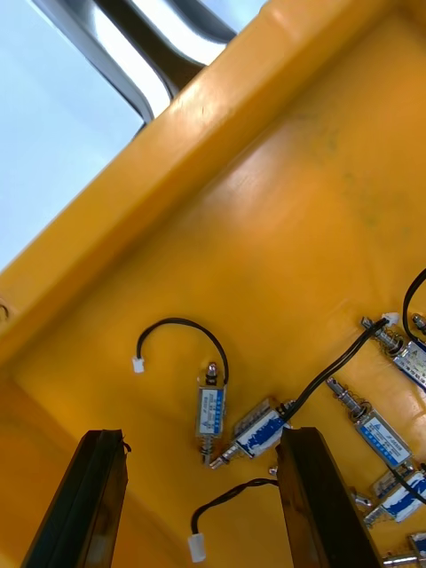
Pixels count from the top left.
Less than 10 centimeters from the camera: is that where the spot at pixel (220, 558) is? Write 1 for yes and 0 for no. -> 0
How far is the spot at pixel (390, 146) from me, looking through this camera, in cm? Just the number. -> 16.5
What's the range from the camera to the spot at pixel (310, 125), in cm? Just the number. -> 16.5
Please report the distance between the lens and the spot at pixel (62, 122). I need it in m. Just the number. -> 0.167
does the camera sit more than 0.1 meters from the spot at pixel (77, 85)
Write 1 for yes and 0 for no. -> 1
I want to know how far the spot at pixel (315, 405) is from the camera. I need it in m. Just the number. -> 0.189
